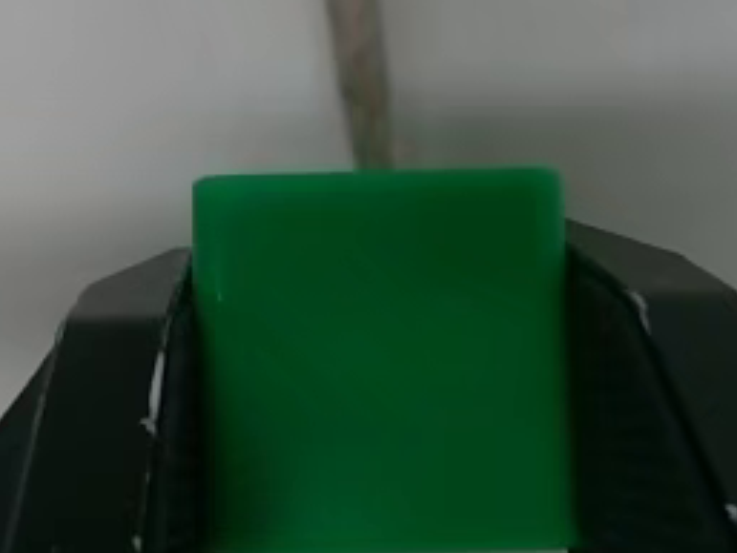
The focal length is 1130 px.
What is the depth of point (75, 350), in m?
0.073
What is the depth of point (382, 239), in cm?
8.3
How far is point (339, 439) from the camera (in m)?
0.082
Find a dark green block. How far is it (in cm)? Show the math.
Location: (379, 310)
Edges: (376, 172), (387, 550)
Size in pixels = sqrt((387 - 376)**2 + (550 - 172)**2) = 378 px
Real size ~ 2.7 cm
Distance = focal length * real size / size in pixels = 1130 * 2.7 / 378 = 8.1 cm
